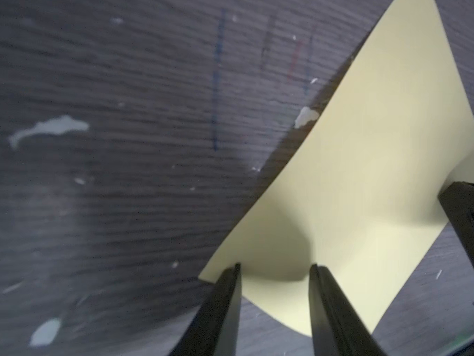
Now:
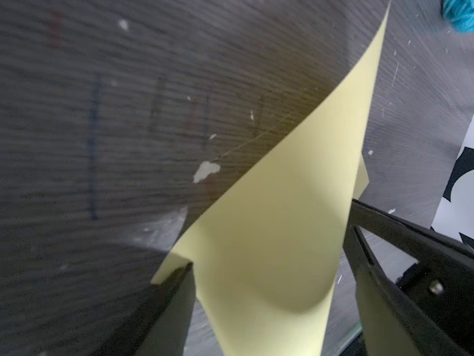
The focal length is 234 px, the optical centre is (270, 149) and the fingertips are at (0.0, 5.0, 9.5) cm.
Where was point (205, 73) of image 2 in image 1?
[309, 12]
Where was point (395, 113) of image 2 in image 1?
out of view
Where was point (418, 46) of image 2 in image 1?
out of view
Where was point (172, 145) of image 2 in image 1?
[278, 86]
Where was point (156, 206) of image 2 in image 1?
[262, 146]
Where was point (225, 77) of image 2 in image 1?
[328, 16]
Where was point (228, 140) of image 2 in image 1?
[328, 86]
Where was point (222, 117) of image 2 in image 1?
[324, 60]
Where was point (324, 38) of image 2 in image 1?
out of view
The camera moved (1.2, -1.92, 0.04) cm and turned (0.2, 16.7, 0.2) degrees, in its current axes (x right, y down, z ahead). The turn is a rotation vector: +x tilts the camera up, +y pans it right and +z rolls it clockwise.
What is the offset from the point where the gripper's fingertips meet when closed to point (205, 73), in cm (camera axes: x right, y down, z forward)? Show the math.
Same point in image 1: (309, 12)
Lens distortion: small
Corrected for the turn = (309, 12) rotated by (-0.2, -16.7, -0.2) degrees = (240, 14)
Parallax in y = 14 − 73 = -59 px
Pixels from centre = 14 − 149 = -135 px
Depth = (focal length × move down − pixels from centre × move ahead) ÷ parallax = (234 × (-1.92) − (-135) × 0.04) ÷ (-59) = (-449.28 − (-5.4)) ÷ (-59) = -443.88 ÷ (-59) = 7.5 cm
Right of the camera = (x − centre x) × depth ÷ focal length = (205 − 270) × 7.5 ÷ 234 = -2.1 cm
Down from the camera = (y − centre y) × depth ÷ focal length = (73 − 149) × 7.5 ÷ 234 = -2.4 cm
From the fingertips = (right, down, depth) − fingertips = (-2.1, -2.4, 7.5) − (0.0, 5.0, 9.5) = (-2.1, -7.4, -2.0) cm
Would closing now pinch that exact spot? no
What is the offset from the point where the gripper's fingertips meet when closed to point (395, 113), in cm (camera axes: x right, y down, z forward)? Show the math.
Same point in image 1: out of view, so can't triangulate
Depth ≈ 19.5 cm
Right of the camera ≈ 10.4 cm
Down from the camera ≈ -2.8 cm
From the fingertips = (right, down, depth) − fingertips = (10.4, -2.8, 19.5) − (0.0, 5.0, 9.5) = (10.4, -7.8, 10.0) cm
Would closing now pinch that exact spot? no
